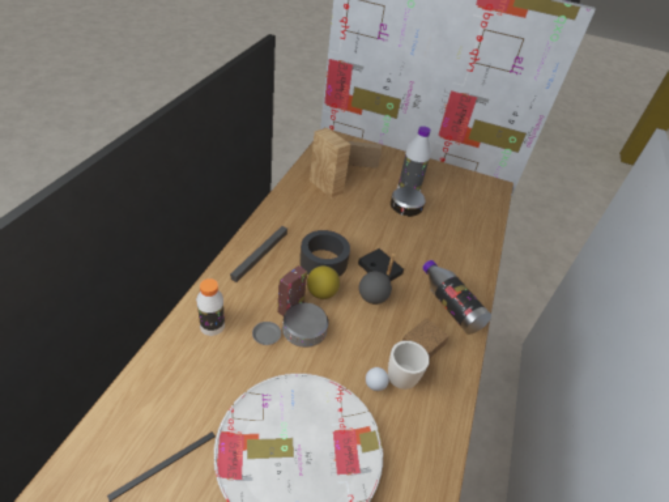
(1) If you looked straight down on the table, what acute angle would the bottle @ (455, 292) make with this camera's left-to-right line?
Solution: Roughly 63 deg.
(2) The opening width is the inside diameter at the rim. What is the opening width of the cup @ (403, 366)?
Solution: Roughly 5.8 cm.
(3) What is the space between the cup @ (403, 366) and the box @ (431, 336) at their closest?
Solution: Roughly 1.7 cm.
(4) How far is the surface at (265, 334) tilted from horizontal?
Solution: Roughly 1 deg.
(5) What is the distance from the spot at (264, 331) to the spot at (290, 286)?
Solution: Roughly 10.3 cm.
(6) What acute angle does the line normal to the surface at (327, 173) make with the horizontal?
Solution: Roughly 0 deg.
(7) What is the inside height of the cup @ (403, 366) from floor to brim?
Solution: Roughly 5.8 cm.
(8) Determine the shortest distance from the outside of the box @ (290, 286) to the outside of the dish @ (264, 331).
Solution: Roughly 2.6 cm.
